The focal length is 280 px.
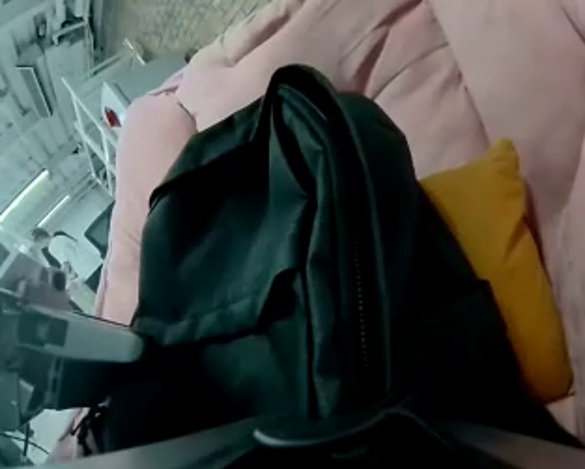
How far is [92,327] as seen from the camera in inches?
7.18

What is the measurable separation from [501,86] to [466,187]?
98 mm

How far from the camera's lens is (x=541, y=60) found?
0.130m

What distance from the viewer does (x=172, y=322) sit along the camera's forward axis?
177 millimetres

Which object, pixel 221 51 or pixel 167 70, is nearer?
pixel 221 51

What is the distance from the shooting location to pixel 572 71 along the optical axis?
113mm

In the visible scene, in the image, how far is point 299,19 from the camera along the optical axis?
0.946ft

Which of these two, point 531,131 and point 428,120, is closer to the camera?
point 531,131

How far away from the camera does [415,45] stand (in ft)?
0.811

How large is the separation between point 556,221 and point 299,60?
0.297m

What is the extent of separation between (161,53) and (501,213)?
2.583 m

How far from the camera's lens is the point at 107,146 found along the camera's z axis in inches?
90.20

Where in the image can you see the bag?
(290, 247)

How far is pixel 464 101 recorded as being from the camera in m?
0.227

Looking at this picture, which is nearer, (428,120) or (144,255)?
(144,255)

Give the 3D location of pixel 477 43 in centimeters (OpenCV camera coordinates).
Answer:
(14.3, -16.5, 18.4)

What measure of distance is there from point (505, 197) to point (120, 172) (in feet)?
1.668

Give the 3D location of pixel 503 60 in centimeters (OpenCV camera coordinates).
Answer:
(15.0, -13.8, 16.2)
